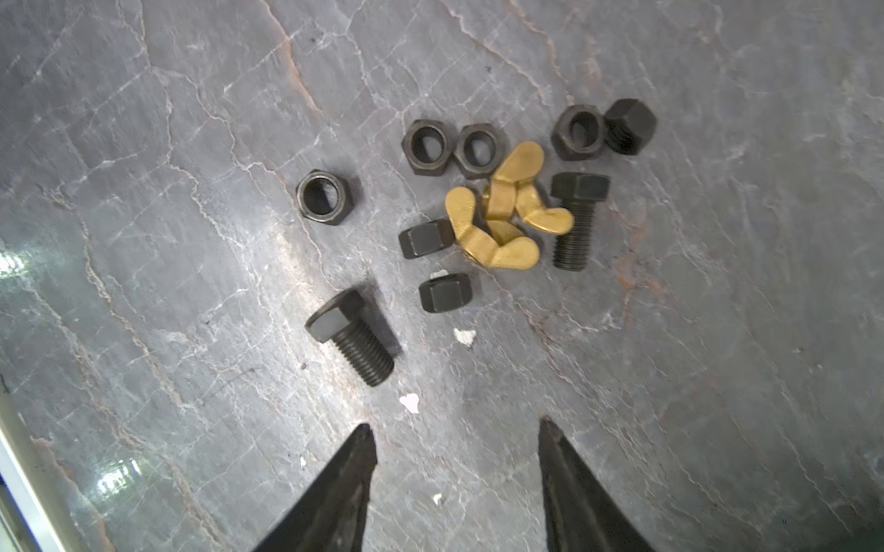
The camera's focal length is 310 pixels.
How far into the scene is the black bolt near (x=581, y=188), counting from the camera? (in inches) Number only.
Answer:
5.1
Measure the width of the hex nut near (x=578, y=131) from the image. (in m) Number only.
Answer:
0.024
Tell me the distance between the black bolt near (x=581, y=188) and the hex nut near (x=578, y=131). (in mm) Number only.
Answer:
38
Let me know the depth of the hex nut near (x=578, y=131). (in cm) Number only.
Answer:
15.0
